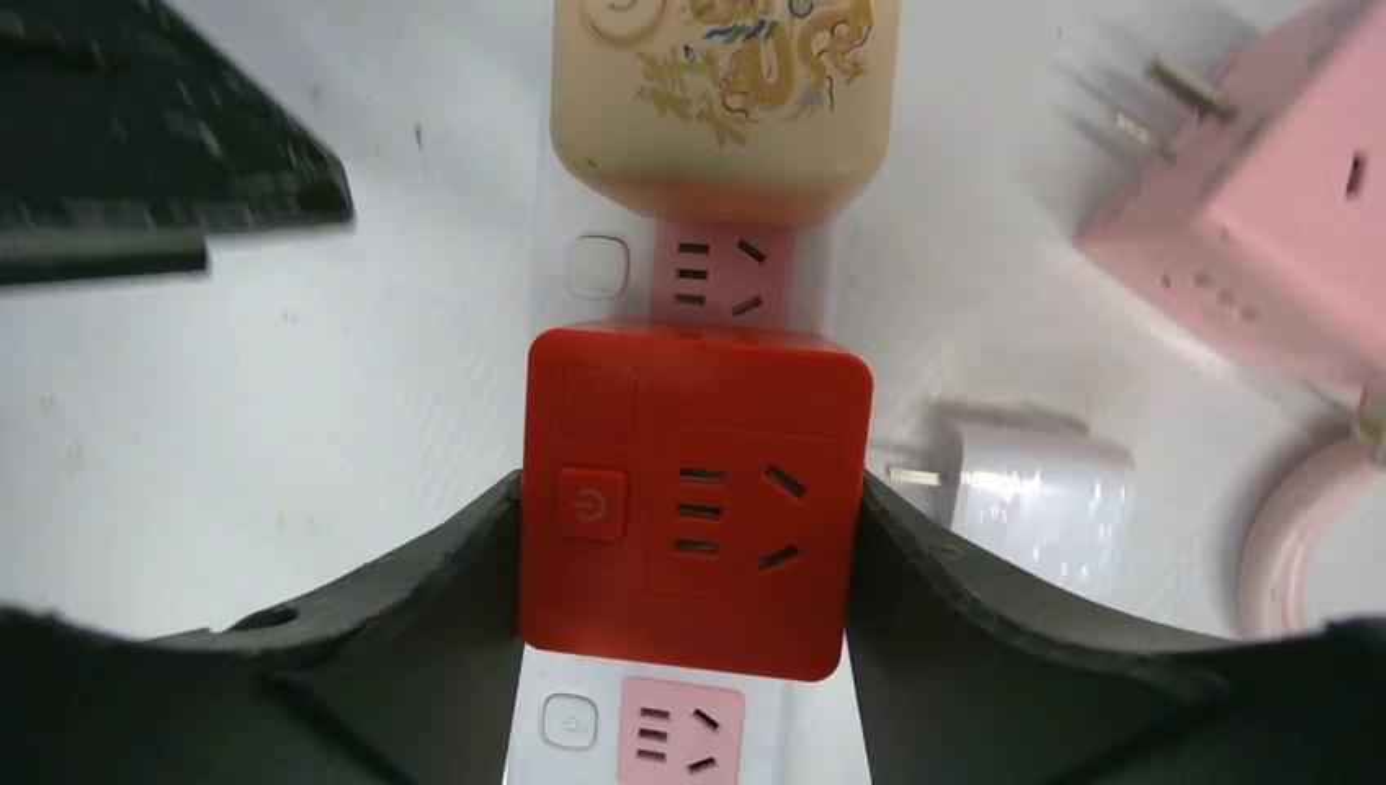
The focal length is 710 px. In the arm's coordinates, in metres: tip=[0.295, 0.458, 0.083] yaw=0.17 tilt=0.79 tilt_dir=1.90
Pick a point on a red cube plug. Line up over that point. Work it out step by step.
Red cube plug: pixel (693, 493)
Spot straight below the gripper: (688, 473)
Gap right in the image ≈ 0.006 m
Gap up in the image ≈ 0.003 m
Image right, in the arm's axes = (cos(yaw), sin(yaw)) = (cos(0.17), sin(0.17)) = (0.986, 0.169)
Image up, in the arm's axes = (-sin(yaw), cos(yaw)) = (-0.169, 0.986)
Move = gap right × image right + gap up × image up = 0.006 × (0.986, 0.169) + 0.003 × (-0.169, 0.986) = (0.005, 0.004) m
Target = tip + move = (0.295, 0.458) + (0.005, 0.004) = (0.300, 0.462) m
Length of the move = √(0.005² + 0.004²) = 0.006 m
Lined up to begin with (within 0.02 m)? 0.006 < 0.02, so yes
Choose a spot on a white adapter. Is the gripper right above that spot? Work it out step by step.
White adapter: pixel (1020, 493)
Spot straight below the gripper: (688, 473)
Gap right in the image ≈ 0.076 m
Gap up in the image ≈ -0.011 m
Image right, in the arm's axes = (cos(yaw), sin(yaw)) = (cos(0.17), sin(0.17)) = (0.986, 0.169)
Image up, in the arm's axes = (-sin(yaw), cos(yaw)) = (-0.169, 0.986)
Move = gap right × image right + gap up × image up = 0.076 × (0.986, 0.169) + (-0.011) × (-0.169, 0.986) = (0.077, 0.002) m
Target = tip + move = (0.295, 0.458) + (0.077, 0.002) = (0.372, 0.460) m
Length of the move = √(0.077² + 0.002²) = 0.077 m
Lined up (within 0.02 m)? 0.077 ≥ 0.02, so no
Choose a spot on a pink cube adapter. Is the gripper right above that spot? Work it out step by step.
Pink cube adapter: pixel (1259, 246)
Spot straight below the gripper: (688, 473)
Gap right in the image ≈ 0.106 m
Gap up in the image ≈ 0.046 m
Image right, in the arm's axes = (cos(yaw), sin(yaw)) = (cos(0.17), sin(0.17)) = (0.986, 0.169)
Image up, in the arm's axes = (-sin(yaw), cos(yaw)) = (-0.169, 0.986)
Move = gap right × image right + gap up × image up = 0.106 × (0.986, 0.169) + 0.046 × (-0.169, 0.986) = (0.097, 0.063) m
Target = tip + move = (0.295, 0.458) + (0.097, 0.063) = (0.392, 0.521) m
Length of the move = √(0.097² + 0.063²) = 0.116 m
Lined up (within 0.02 m)? 0.116 ≥ 0.02, so no
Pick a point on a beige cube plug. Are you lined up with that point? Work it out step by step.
Beige cube plug: pixel (721, 98)
Spot straight below the gripper: (688, 473)
Gap right in the image ≈ 0.010 m
Gap up in the image ≈ 0.067 m
Image right, in the arm's axes = (cos(yaw), sin(yaw)) = (cos(0.17), sin(0.17)) = (0.986, 0.169)
Image up, in the arm's axes = (-sin(yaw), cos(yaw)) = (-0.169, 0.986)
Move = gap right × image right + gap up × image up = 0.010 × (0.986, 0.169) + 0.067 × (-0.169, 0.986) = (-0.001, 0.068) m
Target = tip + move = (0.295, 0.458) + (-0.001, 0.068) = (0.294, 0.526) m
Length of the move = √((-0.001)² + 0.068²) = 0.068 m
Lined up (within 0.02 m)? 0.068 ≥ 0.02, so no
